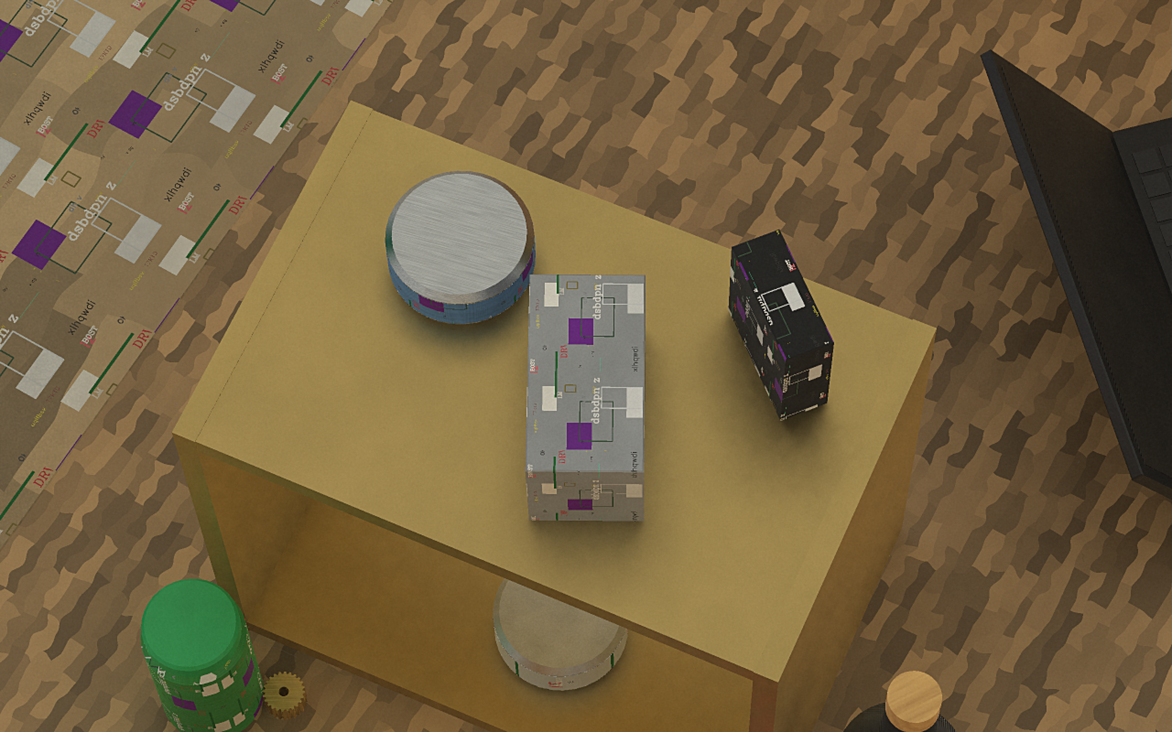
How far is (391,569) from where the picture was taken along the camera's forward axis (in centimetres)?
228.7

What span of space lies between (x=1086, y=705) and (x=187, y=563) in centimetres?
58.4

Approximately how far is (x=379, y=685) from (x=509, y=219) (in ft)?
1.26

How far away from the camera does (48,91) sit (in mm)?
3445

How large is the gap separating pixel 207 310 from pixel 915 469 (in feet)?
1.58

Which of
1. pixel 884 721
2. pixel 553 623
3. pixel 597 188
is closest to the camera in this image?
pixel 884 721

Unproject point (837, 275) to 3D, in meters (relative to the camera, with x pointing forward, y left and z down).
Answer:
(2.387, -0.168, -0.060)

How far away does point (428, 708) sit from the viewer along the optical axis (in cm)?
226.3

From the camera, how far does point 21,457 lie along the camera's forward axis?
3.28m

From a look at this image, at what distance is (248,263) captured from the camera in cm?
239.7

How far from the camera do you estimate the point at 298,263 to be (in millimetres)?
2057

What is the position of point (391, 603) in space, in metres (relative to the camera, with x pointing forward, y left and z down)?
(2.278, 0.124, 0.152)

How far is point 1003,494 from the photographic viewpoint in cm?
231.9

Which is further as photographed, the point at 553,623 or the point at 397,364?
the point at 553,623

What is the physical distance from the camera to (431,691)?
225.2cm

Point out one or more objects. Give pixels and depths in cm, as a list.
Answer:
- box (780, 325): 194.6 cm
- can (553, 639): 222.9 cm

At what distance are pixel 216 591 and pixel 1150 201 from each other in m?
0.69

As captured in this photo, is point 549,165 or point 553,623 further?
point 549,165
